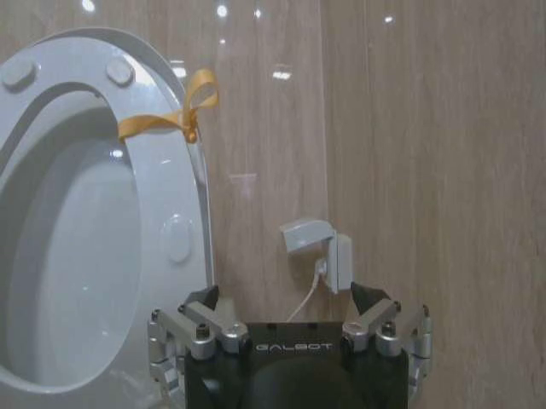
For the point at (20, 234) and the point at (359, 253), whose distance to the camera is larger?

point at (359, 253)

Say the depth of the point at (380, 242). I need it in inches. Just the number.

20.9

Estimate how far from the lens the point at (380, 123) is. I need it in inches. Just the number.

20.1

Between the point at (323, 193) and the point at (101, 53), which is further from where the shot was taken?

point at (323, 193)

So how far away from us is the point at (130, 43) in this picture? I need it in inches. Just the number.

18.0

